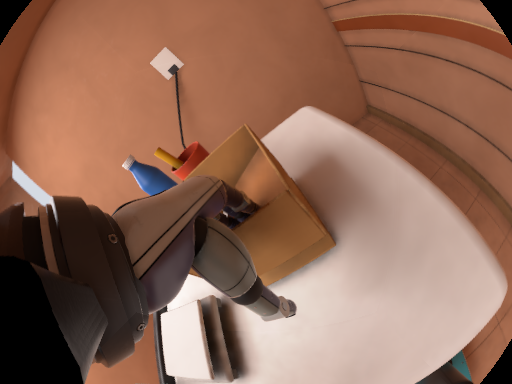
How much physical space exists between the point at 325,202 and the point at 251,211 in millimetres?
124

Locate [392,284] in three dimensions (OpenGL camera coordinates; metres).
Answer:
(0.148, -0.101, -0.134)

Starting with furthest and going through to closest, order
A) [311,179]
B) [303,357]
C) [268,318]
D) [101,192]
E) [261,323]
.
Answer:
[101,192], [311,179], [261,323], [303,357], [268,318]

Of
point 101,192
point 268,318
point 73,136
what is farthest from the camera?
point 101,192

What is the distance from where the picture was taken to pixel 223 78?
95.5 cm

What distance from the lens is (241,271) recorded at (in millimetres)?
84

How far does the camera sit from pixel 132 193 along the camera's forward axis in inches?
49.98

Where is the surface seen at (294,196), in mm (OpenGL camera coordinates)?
(27, -3, -123)

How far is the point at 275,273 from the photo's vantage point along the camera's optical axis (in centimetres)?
22.6

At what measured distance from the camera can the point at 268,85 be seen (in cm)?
105.2

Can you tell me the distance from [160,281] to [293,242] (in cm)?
13.3

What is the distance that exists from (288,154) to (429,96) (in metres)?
1.10

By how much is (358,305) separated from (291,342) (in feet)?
0.31

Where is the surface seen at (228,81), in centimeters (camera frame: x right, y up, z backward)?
(-17.6, 70.6, -97.6)

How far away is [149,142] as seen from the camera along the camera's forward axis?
107.2cm

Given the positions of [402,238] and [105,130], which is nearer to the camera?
[402,238]

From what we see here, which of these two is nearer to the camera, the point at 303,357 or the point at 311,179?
the point at 303,357

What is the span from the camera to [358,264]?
6.83 inches

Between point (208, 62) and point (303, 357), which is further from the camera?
point (208, 62)

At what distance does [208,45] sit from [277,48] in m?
0.44

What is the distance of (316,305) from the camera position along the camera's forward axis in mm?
176

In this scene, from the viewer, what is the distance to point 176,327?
0.706 ft

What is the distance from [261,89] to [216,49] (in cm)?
40.8
